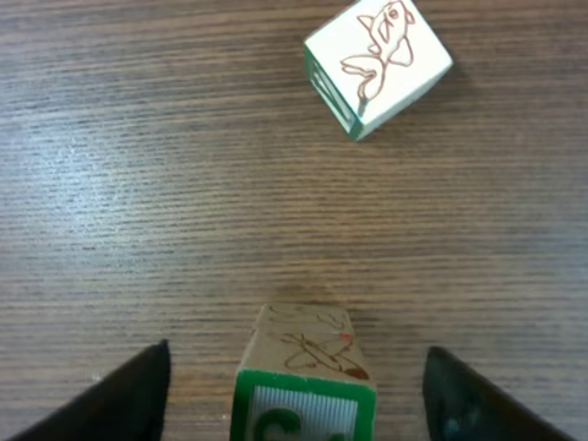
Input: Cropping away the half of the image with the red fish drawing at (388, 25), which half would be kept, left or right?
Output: left
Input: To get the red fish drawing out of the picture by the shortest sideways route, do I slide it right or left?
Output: right
